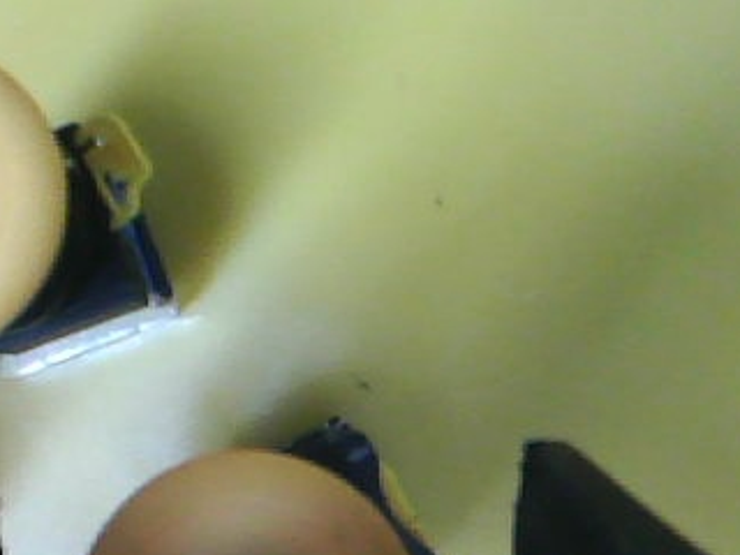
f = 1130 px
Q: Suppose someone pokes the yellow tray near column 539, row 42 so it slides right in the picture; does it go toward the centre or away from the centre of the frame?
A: Away from the centre.
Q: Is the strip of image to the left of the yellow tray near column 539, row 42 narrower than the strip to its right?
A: No.
